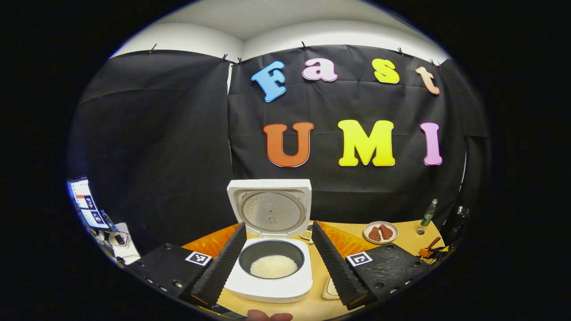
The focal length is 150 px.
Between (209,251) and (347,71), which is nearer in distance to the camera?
(209,251)

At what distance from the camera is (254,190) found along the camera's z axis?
14.39 inches

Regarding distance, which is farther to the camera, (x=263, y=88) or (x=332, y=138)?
(x=263, y=88)

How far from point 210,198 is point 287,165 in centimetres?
56.0

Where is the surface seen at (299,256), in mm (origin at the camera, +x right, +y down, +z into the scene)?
(44, 334, 350)

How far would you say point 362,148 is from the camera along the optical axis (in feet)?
2.37

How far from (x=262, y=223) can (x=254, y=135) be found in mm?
676

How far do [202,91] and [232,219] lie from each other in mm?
1054

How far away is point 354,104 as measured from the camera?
699 mm

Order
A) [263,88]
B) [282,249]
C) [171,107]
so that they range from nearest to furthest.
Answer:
[282,249] < [171,107] < [263,88]

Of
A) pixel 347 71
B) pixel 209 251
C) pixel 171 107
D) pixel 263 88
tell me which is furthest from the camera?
pixel 263 88

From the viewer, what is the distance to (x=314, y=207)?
0.83 metres

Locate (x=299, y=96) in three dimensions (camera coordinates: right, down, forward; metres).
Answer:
(0.088, -0.467, 0.803)

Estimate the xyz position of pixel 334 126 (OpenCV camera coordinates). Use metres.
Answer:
(0.285, -0.232, 0.765)

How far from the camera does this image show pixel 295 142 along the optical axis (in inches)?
33.68

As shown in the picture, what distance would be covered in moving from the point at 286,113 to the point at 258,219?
2.320 feet

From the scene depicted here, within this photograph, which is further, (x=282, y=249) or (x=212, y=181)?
(x=212, y=181)

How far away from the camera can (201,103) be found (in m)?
0.74

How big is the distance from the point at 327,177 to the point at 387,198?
0.42 metres

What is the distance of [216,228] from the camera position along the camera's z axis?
0.82 m

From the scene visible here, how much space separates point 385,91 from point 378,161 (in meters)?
0.49

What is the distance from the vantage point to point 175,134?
62.8cm

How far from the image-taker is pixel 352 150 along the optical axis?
0.75m
